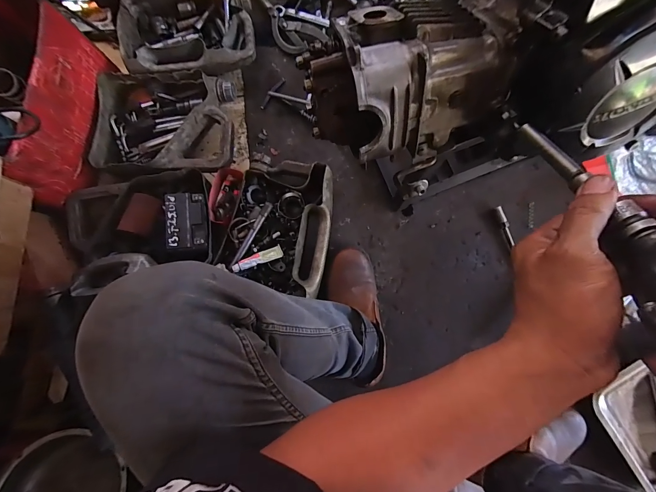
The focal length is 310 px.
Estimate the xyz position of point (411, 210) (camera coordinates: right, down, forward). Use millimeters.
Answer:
(191, -80, 701)

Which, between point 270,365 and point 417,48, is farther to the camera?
point 270,365

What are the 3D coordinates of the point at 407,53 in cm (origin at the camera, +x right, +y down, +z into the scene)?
(6.7, -16.3, 25.9)

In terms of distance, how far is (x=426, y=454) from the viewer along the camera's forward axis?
20.3 cm

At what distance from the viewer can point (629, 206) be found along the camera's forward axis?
7.80 inches

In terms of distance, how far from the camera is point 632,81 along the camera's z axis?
231 millimetres

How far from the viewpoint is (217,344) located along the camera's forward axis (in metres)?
0.259

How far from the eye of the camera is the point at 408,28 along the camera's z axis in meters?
0.279

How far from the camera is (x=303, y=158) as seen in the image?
0.730 m

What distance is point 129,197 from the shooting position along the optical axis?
0.659 metres

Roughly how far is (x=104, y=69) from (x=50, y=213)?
337 mm

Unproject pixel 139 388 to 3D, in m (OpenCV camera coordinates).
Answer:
(-0.141, 0.106, 0.228)

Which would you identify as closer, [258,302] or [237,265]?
[258,302]

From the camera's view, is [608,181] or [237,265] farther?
[237,265]

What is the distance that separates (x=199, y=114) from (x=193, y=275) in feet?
1.696

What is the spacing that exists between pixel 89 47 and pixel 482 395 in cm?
90.9

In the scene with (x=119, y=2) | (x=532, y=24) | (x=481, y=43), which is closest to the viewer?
(x=532, y=24)

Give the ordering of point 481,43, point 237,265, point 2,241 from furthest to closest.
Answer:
point 237,265 > point 2,241 > point 481,43

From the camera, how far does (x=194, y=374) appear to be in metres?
0.237

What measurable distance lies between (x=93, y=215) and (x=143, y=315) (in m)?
0.586

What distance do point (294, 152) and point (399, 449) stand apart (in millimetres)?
654

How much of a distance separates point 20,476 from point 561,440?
987mm

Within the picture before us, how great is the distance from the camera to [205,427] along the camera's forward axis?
9.55 inches
